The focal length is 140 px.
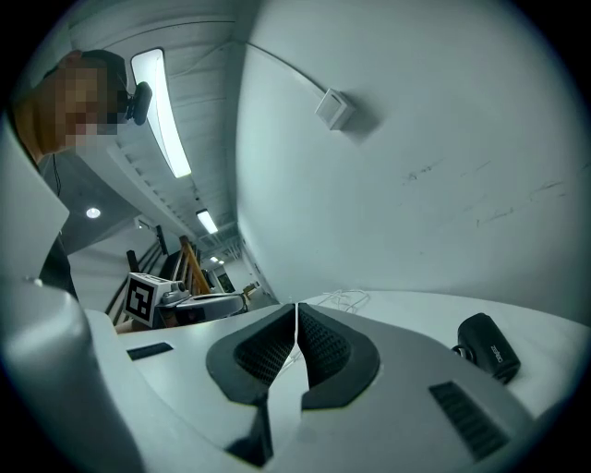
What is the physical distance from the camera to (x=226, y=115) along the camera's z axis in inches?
40.77

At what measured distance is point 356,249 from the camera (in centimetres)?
49.6

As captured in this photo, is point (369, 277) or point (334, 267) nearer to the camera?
point (369, 277)

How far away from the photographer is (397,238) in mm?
344

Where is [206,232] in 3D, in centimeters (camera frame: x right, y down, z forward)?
(-236.6, -6.9, 329.9)

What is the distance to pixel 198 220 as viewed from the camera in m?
2.655

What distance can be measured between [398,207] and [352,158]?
0.189 meters

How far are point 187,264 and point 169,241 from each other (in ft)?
8.177

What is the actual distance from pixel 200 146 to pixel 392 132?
72.85 inches

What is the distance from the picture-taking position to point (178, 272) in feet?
5.288

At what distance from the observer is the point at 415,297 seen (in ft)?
1.049

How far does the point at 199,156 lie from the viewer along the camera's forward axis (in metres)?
1.374

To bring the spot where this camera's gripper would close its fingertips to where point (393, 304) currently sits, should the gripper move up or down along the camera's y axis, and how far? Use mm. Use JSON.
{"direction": "down", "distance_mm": 162}

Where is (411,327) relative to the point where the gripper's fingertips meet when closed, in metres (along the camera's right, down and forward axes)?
(0.285, 0.171, 0.136)

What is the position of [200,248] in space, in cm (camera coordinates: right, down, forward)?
(-268.1, 36.8, 346.4)

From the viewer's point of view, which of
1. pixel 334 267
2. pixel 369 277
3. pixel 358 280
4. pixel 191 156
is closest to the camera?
pixel 369 277

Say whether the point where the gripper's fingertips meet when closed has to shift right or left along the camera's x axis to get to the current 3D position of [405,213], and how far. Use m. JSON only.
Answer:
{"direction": "right", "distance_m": 0.284}

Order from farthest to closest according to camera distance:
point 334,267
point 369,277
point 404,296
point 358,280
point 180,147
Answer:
point 180,147 → point 334,267 → point 358,280 → point 369,277 → point 404,296

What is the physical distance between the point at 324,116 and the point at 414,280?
540mm

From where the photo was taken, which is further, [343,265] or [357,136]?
[343,265]

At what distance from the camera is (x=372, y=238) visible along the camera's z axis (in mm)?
419

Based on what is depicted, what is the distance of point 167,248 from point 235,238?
2543 mm

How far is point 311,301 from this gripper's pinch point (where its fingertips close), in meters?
0.674

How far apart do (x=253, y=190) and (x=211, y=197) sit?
1573mm

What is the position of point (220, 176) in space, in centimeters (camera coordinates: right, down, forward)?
(-119.4, -91.2, 193.9)

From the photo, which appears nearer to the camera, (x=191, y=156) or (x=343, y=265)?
(x=343, y=265)

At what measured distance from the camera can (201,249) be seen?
138.71 inches
